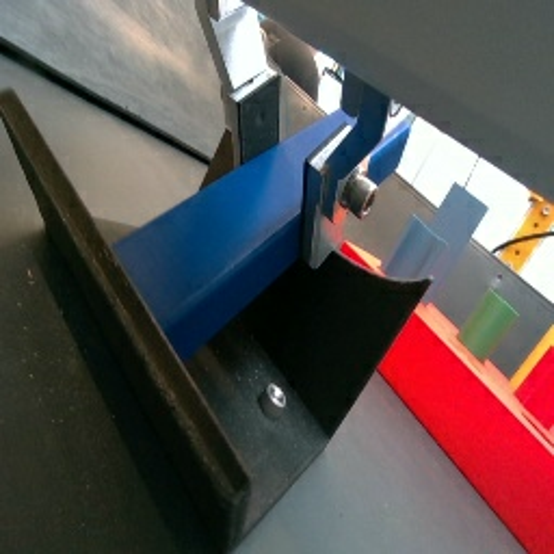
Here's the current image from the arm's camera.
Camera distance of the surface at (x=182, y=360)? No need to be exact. 0.11 m.
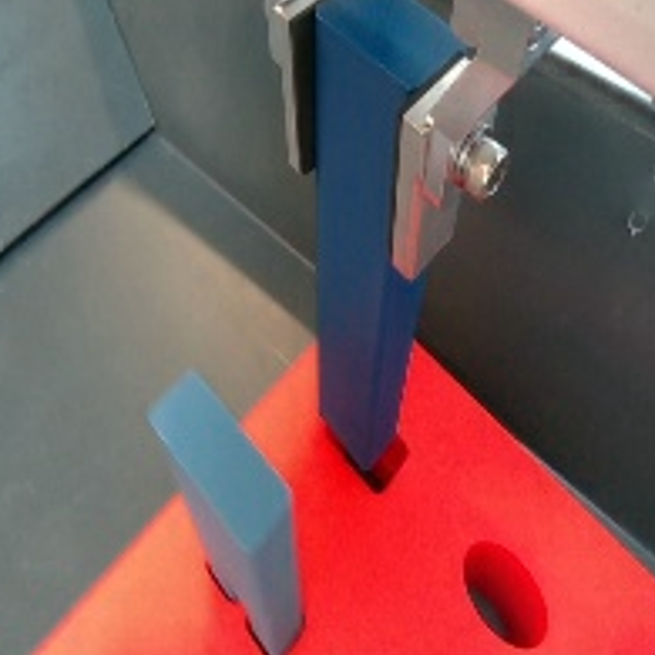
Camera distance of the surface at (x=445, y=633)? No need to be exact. 0.21 m.
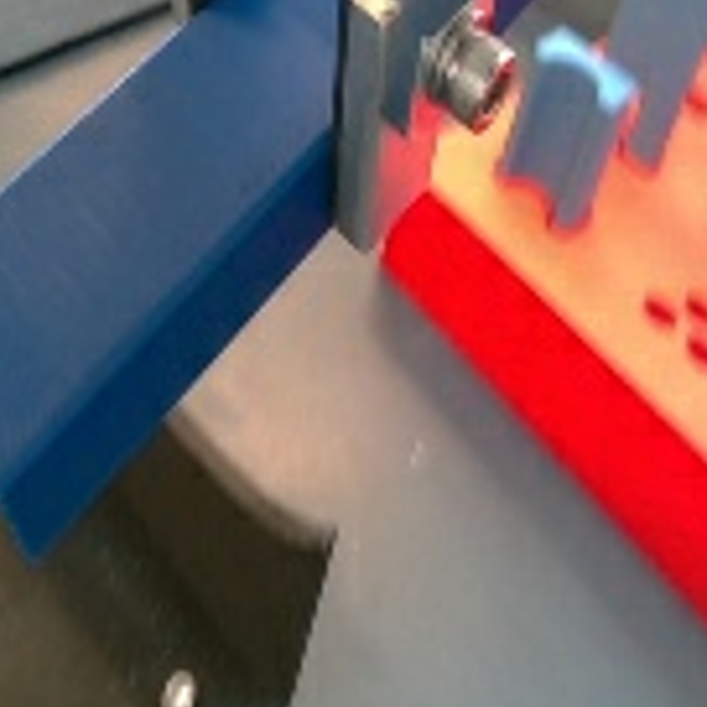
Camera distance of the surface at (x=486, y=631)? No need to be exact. 0.31 m.
